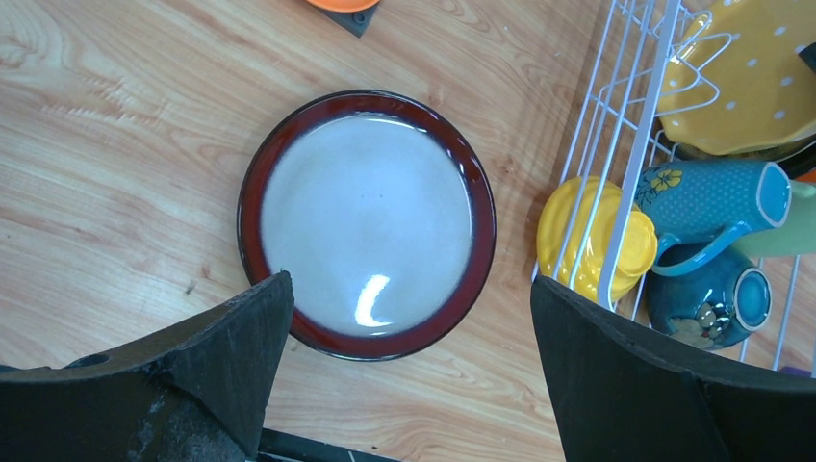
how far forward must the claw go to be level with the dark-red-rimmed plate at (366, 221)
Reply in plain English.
For the fingertips to be even with the dark-red-rimmed plate at (366, 221), the arm must advance 13.1 centimetres.

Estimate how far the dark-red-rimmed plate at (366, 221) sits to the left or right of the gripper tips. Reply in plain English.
The lateral shift required before the jaws line up with the dark-red-rimmed plate at (366, 221) is 3.8 centimetres left.

